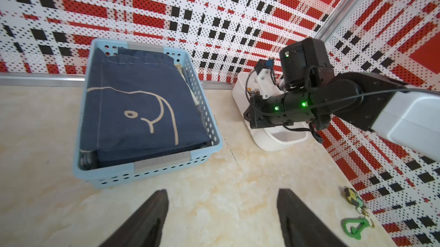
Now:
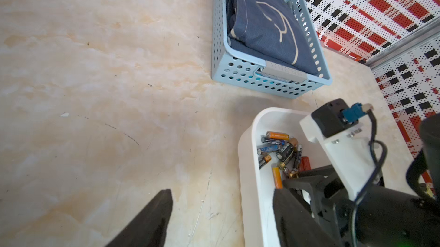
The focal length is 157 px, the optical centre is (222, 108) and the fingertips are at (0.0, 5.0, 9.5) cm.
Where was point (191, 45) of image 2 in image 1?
[68, 156]
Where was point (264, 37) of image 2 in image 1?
[128, 139]
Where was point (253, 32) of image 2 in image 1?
[110, 142]
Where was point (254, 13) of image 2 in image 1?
[112, 119]
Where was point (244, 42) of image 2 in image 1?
[108, 151]
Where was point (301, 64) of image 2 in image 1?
[187, 140]
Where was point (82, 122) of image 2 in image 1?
out of view
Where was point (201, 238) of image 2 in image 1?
out of view
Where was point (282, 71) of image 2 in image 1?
[159, 163]
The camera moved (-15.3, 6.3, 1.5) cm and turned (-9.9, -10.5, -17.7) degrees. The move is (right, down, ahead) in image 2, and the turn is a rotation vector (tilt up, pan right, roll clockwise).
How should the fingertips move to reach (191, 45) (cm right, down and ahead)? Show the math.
Same point in image 1: (68, 156)
Lens distortion: small
Without the rotation = (68, 156) rotated by (9.9, 10.5, 17.7) degrees = (115, 86)
Parallax in x = 115 - 191 = -76 px
Pixels from centre = 115 - 222 = -107 px
Depth = (focal length · move right - pixels from centre · move ahead) / parallax = (157 · (-15.3) - (-107) · 1.5) / (-76) = (-2402.1 - (-160.5)) / (-76) = -2241.6 / (-76) = 29.5 cm
Right of the camera ≈ -5.8 cm
Down from the camera ≈ -11.1 cm
Offset = (right, down, depth) - fingertips = (-5.8, -11.1, 29.5) - (0.0, 5.0, 9.5) = (-5.8, -16.1, 20.0) cm
Is that point where the fingertips would close? no
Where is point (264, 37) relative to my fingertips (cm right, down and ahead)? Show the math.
Same point in image 1: (128, 139)
Lens distortion: small
Without the rotation = (128, 139) rotated by (9.9, 10.5, 17.7) degrees = (163, 87)
Parallax in x = 163 - 264 = -101 px
Pixels from centre = 163 - 222 = -59 px
Depth = (focal length · move right - pixels from centre · move ahead) / parallax = (157 · (-15.3) - (-59) · 1.5) / (-101) = (-2402.1 - (-88.5)) / (-101) = -2313.6 / (-101) = 22.9 cm
Right of the camera ≈ 6.2 cm
Down from the camera ≈ -9.8 cm
Offset = (right, down, depth) - fingertips = (6.2, -9.8, 22.9) - (0.0, 5.0, 9.5) = (6.2, -14.8, 13.4) cm
Is that point where the fingertips would close? no
